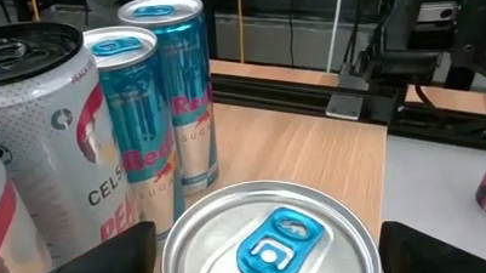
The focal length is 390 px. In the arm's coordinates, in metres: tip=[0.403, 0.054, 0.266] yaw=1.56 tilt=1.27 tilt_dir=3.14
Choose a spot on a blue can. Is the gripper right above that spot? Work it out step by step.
Blue can: pixel (167, 13)
Where the gripper would land: (265, 237)
Gap right in the image ≈ -0.046 m
Gap up in the image ≈ 0.160 m
Image right, in the arm's axes = (cos(yaw), sin(yaw)) = (cos(1.56), sin(1.56)) = (0.011, 1.000)
Image up, in the arm's axes = (-sin(yaw), cos(yaw)) = (-1.000, 0.011)
Move = gap right * image right + gap up * image up = -0.046 * (0.011, 1.000) + 0.160 * (-1.000, 0.011) = (-0.161, -0.044) m
Target = tip + move = (0.403, 0.054) + (-0.161, -0.044) = (0.242, 0.010) m
Distance to move = sqrt((-0.161)^2 + (-0.044)^2) = 0.167 m
Lined up (within 0.02 m)? 0.167 >= 0.02, so no
